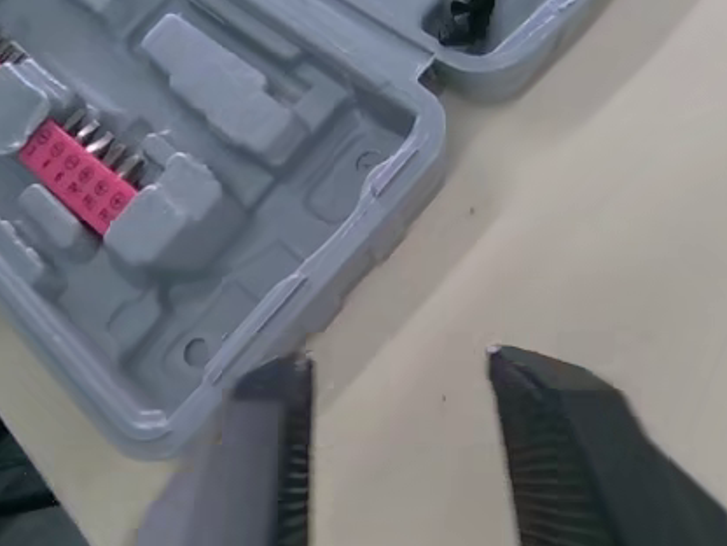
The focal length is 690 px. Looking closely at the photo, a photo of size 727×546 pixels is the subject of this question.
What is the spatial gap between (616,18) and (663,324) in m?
0.089

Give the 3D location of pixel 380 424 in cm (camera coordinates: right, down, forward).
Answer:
(0.4, 3.8, 17.2)

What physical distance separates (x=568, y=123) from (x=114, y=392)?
140 millimetres

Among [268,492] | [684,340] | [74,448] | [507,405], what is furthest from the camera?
[74,448]

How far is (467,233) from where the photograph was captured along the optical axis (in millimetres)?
185

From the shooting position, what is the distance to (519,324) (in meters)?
0.173

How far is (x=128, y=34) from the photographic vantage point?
0.738ft

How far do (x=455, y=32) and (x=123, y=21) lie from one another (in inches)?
4.40

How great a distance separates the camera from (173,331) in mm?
185

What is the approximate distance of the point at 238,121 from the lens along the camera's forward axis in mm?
194

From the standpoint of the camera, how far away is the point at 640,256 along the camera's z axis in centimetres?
17.2

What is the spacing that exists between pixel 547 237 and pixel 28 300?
0.144 metres

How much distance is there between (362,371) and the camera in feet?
0.584

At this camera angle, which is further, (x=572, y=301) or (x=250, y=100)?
(x=250, y=100)

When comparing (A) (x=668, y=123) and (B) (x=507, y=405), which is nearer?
(B) (x=507, y=405)

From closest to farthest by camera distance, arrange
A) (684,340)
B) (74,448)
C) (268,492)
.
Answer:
(268,492) < (684,340) < (74,448)

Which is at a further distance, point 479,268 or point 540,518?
point 479,268

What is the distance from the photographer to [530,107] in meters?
0.193

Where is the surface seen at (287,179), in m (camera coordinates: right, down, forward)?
(-0.021, -0.026, 0.192)

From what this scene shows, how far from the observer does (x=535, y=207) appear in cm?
18.3

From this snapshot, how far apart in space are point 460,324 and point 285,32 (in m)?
0.097

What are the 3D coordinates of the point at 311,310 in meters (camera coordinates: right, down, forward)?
(-0.013, 0.009, 0.171)

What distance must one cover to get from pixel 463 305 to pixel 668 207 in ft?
0.184
